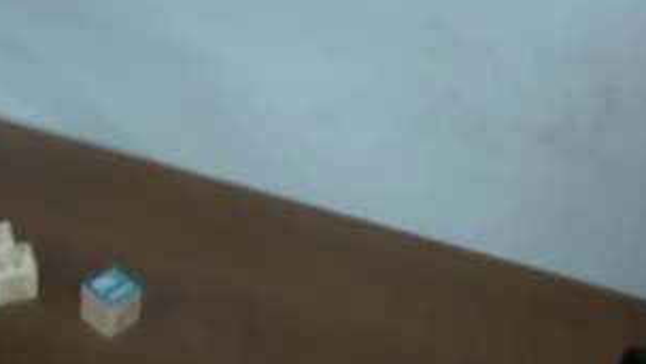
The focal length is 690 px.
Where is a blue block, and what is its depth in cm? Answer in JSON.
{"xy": [109, 299], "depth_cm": 48.0}
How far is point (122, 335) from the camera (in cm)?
49.5
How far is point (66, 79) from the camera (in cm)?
69.3
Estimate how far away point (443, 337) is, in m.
0.55
